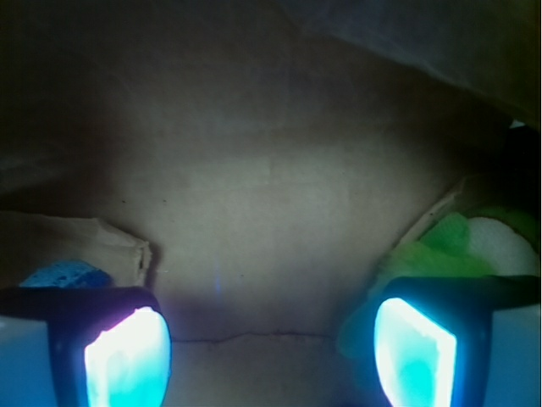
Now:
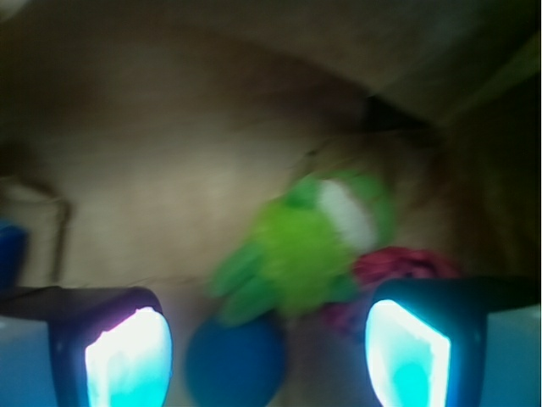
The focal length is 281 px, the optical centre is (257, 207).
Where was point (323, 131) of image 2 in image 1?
[450, 168]
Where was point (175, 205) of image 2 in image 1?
[281, 251]
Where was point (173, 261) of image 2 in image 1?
[277, 314]
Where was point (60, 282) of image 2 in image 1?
hidden
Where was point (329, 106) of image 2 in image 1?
[458, 140]
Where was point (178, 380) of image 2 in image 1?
out of view
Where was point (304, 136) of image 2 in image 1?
[428, 173]
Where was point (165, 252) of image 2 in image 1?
[269, 303]
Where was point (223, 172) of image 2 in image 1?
[335, 214]
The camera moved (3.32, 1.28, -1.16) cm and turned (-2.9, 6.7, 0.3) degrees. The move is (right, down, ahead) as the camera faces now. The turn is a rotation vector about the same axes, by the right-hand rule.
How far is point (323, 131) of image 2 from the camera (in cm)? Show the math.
In image 1: (450, 168)
Lens distortion: too large to triangulate
Estimated depth ≈ 12.4 cm
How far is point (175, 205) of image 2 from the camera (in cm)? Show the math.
In image 1: (281, 251)
Lens distortion: small
Corrected for the turn = (281, 251) rotated by (2.9, -6.7, -0.3) degrees = (248, 236)
Shift in x = 248 - 175 = 73 px
Pixels from centre = 248 - 257 = -9 px
Depth = (focal length · move right - pixels from centre · move ahead) / shift = (281 · 3.32 - (-9) · (-1.16)) / 73 = (932.92 - 10.44) / 73 = 922.48 / 73 = 12.6 cm
